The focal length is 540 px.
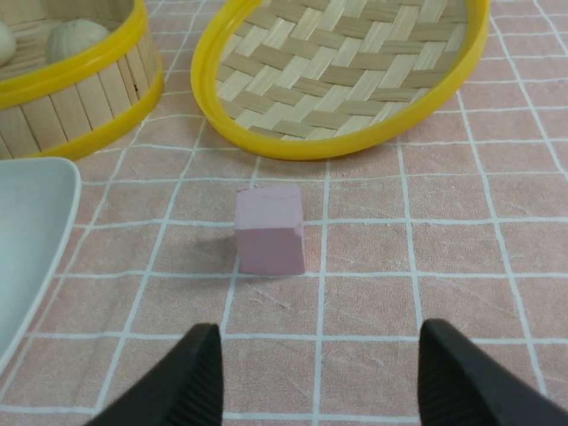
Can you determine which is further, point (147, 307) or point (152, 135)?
point (152, 135)

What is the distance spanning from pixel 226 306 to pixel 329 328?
0.055m

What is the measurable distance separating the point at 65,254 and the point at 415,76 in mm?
252

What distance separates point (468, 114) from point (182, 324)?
250 mm

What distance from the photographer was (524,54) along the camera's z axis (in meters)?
0.440

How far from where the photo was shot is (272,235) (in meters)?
0.270

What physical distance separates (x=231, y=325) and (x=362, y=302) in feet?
0.220

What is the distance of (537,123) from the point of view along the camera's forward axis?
0.368m

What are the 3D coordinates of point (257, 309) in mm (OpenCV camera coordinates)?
(-14, 49, 274)

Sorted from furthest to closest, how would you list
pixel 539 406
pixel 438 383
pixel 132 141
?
pixel 132 141
pixel 438 383
pixel 539 406

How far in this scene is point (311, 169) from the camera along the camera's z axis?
13.97 inches

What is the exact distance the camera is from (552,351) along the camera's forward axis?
0.239 metres

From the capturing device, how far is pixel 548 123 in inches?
14.44

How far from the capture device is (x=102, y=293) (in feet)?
0.957

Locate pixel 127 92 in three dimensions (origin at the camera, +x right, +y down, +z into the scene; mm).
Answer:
(-116, -90, 403)

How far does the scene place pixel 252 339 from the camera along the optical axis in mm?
260

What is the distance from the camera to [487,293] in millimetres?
266

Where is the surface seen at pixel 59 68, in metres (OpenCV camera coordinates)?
(-0.146, -0.094, 0.356)

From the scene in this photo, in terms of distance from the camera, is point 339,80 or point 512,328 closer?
point 512,328

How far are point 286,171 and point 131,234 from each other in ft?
0.349

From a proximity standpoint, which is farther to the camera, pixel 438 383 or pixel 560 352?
pixel 560 352

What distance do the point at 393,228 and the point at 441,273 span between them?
0.041 m

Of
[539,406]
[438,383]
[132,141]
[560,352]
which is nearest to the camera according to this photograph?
[539,406]
